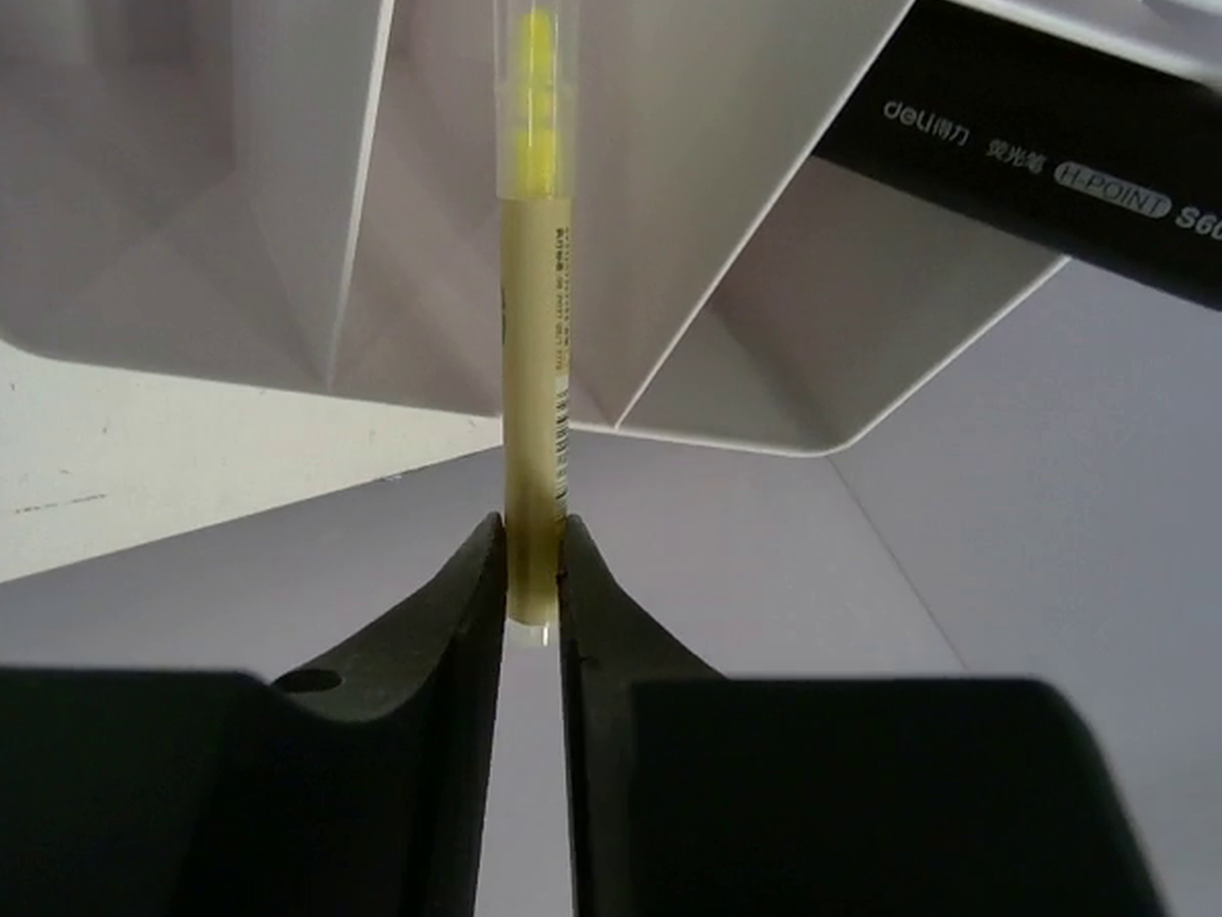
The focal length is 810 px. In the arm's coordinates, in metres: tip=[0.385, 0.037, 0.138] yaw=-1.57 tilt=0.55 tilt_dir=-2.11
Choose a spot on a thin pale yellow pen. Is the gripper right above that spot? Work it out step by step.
Thin pale yellow pen: at (534, 345)
Going straight down, the gripper lands at: (302, 85)
Error right in the image ≈ 0.008 m
Error up in the image ≈ 0.042 m, after correcting for the viewing angle (in raw pixels, the point is below the landing spot)
Image right, in the arm's axes = (cos(yaw), sin(yaw)) = (cos(-1.57), sin(-1.57)) = (0.001, -1.000)
Image up, in the arm's axes = (-sin(yaw), cos(yaw)) = (1.000, 0.001)
Move = error right · image right + error up · image up = 0.008 · (0.001, -1.000) + 0.042 · (1.000, 0.001) = (0.042, -0.008) m
Target = tip + move = (0.385, 0.037) + (0.042, -0.008) = (0.427, 0.029) m
Length of the move = √(0.042² + (-0.008)²) = 0.043 m
Lined up (within 0.02 m)? 0.043 ≥ 0.02, so no
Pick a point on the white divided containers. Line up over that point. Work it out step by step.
White divided containers: at (177, 241)
Going straight down, the gripper lands at: (302, 85)
Error right in the image ≈ -0.037 m
Error up in the image ≈ 0.023 m, after correcting for the viewing angle (in raw pixels, the point is below the landing spot)
Image right, in the arm's axes = (cos(yaw), sin(yaw)) = (cos(-1.57), sin(-1.57)) = (0.001, -1.000)
Image up, in the arm's axes = (-sin(yaw), cos(yaw)) = (1.000, 0.001)
Move = error right · image right + error up · image up = -0.037 · (0.001, -1.000) + 0.023 · (1.000, 0.001) = (0.023, 0.037) m
Target = tip + move = (0.385, 0.037) + (0.023, 0.037) = (0.408, 0.074) m
Length of the move = √(0.023² + 0.037²) = 0.044 m
Lined up before the move (within 0.02 m)? 0.044 ≥ 0.02, so no
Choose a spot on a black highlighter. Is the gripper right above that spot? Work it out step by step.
Black highlighter: at (1058, 158)
Going straight down, the gripper lands at: (302, 85)
Error right in the image ≈ 0.079 m
Error up in the image ≈ 0.060 m, after correcting for the viewing angle (in raw pixels, the point is below the landing spot)
Image right, in the arm's axes = (cos(yaw), sin(yaw)) = (cos(-1.57), sin(-1.57)) = (0.001, -1.000)
Image up, in the arm's axes = (-sin(yaw), cos(yaw)) = (1.000, 0.001)
Move = error right · image right + error up · image up = 0.079 · (0.001, -1.000) + 0.060 · (1.000, 0.001) = (0.060, -0.079) m
Target = tip + move = (0.385, 0.037) + (0.060, -0.079) = (0.445, -0.042) m
Length of the move = √(0.060² + (-0.079)²) = 0.099 m
Lined up (within 0.02 m)? 0.099 ≥ 0.02, so no
